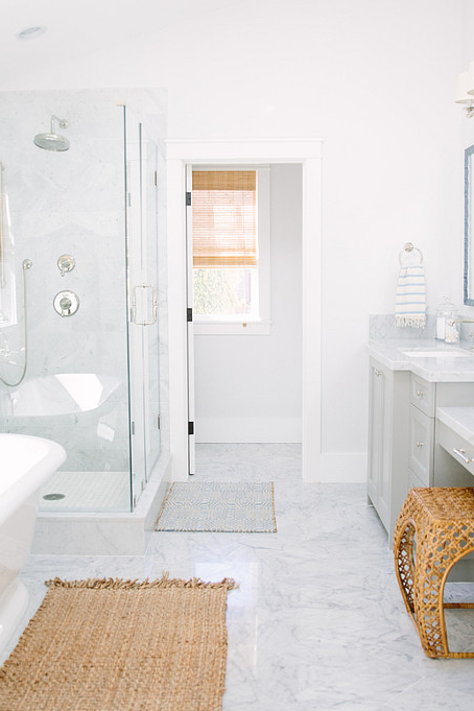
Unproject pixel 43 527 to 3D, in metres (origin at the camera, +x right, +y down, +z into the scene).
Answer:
(-0.86, 0.77, 3.02)

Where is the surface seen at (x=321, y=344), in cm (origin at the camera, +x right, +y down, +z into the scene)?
(50, -7, 404)

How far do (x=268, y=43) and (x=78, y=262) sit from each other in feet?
5.77

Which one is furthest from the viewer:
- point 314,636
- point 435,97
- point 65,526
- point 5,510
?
point 435,97

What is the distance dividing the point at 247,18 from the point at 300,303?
2.01m

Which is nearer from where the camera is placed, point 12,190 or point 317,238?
point 12,190

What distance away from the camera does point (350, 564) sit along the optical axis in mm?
2974

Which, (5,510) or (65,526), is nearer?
(5,510)

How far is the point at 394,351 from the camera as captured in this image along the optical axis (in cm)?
342

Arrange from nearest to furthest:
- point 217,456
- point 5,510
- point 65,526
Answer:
point 5,510 → point 65,526 → point 217,456

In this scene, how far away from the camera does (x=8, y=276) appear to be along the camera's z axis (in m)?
3.30

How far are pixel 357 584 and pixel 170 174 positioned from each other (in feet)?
8.12

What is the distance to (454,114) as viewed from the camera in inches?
152

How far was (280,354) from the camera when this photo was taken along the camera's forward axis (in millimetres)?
5114

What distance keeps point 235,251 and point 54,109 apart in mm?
1903

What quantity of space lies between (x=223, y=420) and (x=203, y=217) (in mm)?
1540

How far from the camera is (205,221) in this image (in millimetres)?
5043

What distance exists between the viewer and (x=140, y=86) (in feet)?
12.8

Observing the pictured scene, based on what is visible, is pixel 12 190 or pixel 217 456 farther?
pixel 217 456

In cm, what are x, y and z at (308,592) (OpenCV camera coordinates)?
(28, 94, 271)

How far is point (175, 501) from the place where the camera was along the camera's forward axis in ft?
12.4

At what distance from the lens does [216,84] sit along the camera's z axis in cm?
389

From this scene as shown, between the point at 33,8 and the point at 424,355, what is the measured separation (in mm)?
2428
